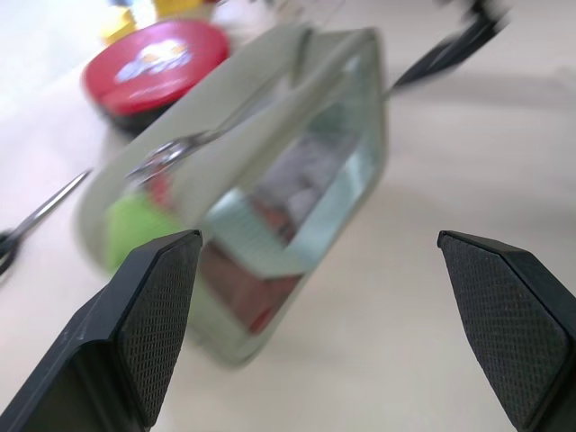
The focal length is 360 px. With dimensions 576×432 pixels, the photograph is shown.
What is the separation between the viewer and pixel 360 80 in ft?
0.836

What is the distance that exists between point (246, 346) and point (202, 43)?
0.366m

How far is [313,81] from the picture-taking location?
20.4cm

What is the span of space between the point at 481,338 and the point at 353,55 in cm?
20.0

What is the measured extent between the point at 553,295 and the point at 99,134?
51.1 centimetres

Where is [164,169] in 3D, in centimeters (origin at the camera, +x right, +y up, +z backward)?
(-6.2, 2.4, -17.6)

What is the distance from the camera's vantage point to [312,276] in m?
0.293

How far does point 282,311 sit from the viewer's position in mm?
275

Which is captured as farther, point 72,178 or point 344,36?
point 72,178

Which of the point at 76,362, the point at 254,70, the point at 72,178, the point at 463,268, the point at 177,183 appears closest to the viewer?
the point at 76,362

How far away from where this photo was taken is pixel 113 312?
0.199 ft

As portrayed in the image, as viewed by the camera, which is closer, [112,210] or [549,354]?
[549,354]

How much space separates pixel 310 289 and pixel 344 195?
8.3cm

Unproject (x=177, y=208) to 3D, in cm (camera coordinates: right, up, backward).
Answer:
(-5.0, 0.4, -16.1)

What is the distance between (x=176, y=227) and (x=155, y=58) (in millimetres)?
354

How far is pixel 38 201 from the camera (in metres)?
0.403

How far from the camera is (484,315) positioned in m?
0.081

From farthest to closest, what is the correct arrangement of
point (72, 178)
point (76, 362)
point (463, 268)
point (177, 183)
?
1. point (72, 178)
2. point (177, 183)
3. point (463, 268)
4. point (76, 362)

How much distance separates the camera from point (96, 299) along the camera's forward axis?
66mm

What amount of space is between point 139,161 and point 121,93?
257 mm

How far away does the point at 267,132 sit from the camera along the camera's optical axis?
0.183m

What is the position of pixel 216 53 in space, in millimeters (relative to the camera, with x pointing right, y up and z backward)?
(-85, 194, -417)

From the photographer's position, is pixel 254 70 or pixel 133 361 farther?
pixel 254 70
